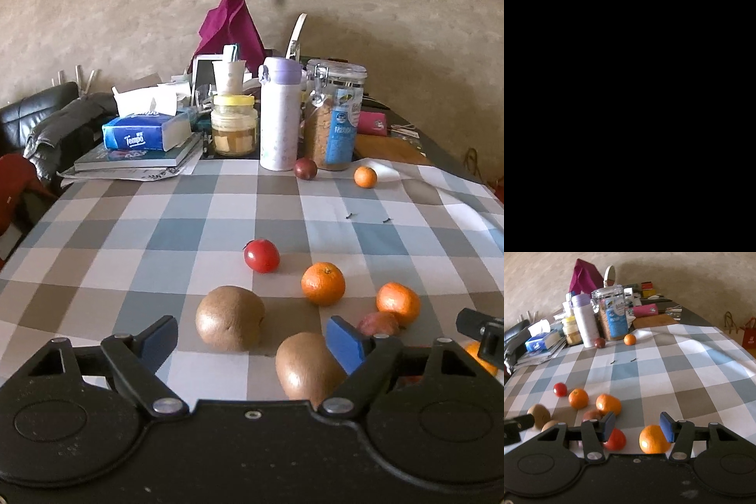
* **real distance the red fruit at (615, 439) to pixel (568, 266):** 175.8 centimetres
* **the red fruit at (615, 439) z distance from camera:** 18.7 centimetres
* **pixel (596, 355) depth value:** 44.4 centimetres
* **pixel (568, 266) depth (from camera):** 114.0 centimetres
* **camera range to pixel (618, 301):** 42.5 centimetres
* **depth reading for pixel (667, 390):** 27.9 centimetres
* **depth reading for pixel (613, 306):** 42.6 centimetres
